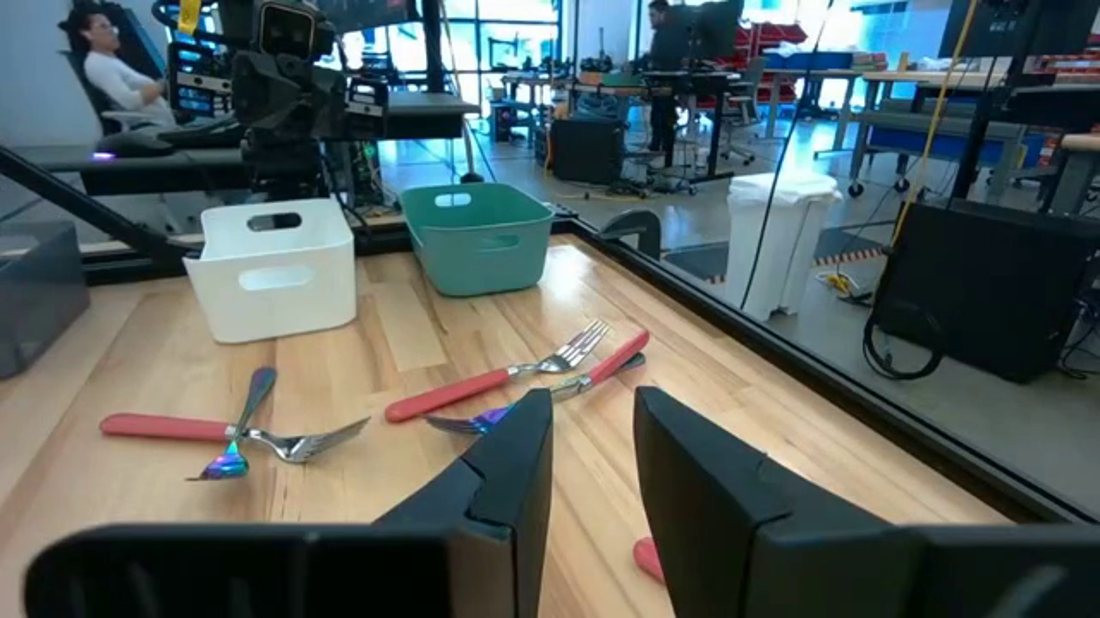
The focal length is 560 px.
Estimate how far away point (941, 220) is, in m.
2.04
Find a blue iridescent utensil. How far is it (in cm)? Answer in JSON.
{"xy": [227, 466], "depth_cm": 32.1}
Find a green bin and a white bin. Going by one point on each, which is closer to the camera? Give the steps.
Green bin: at (475, 249), depth: about 55.9 cm
White bin: at (272, 275), depth: about 47.6 cm
Depths: 47.6 < 55.9
Answer: white bin
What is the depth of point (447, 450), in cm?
36.3
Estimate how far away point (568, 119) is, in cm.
467.0
